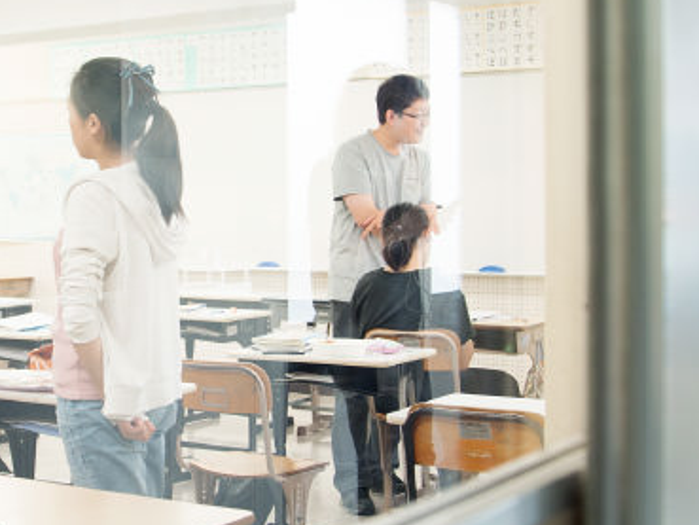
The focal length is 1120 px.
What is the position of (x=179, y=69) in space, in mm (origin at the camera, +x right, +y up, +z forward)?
(-1052, 1187, 6855)

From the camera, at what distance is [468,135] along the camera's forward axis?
5.53m

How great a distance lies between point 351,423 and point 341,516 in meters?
1.70

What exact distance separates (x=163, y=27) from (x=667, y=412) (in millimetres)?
6066

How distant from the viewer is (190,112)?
6.97m

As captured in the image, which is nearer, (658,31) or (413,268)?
(658,31)

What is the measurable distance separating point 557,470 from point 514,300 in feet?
13.5

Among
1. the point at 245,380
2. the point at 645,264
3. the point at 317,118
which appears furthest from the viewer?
the point at 317,118

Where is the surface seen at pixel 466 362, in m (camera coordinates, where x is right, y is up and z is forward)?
(0.46, -0.39, 4.39)

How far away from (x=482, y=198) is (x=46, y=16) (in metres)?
3.37

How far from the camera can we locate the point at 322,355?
4.22 m

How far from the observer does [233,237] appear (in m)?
6.86

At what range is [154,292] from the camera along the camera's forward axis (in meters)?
2.46

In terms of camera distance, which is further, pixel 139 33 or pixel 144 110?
pixel 139 33

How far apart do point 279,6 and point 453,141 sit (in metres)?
1.60

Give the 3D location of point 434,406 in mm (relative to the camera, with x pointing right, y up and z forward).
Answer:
(253, -431, 3347)

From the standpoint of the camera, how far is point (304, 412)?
4402 mm

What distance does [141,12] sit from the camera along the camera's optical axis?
623 cm

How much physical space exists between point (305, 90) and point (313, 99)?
0.28 feet

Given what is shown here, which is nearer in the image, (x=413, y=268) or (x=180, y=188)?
(x=180, y=188)

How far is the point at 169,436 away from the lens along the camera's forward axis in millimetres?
2724

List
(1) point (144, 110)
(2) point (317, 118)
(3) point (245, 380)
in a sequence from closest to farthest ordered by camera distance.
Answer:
(1) point (144, 110), (3) point (245, 380), (2) point (317, 118)

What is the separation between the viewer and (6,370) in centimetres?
399
